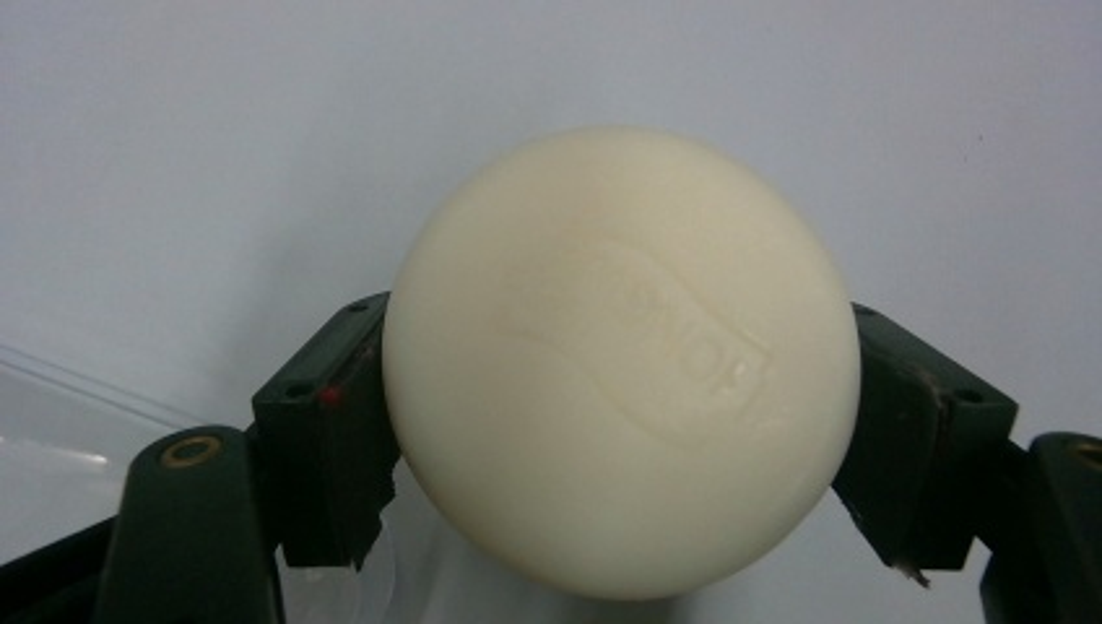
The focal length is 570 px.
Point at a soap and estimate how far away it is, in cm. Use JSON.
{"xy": [622, 362], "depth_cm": 6.8}
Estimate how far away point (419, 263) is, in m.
0.08
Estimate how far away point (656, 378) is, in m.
0.07
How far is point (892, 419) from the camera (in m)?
0.07
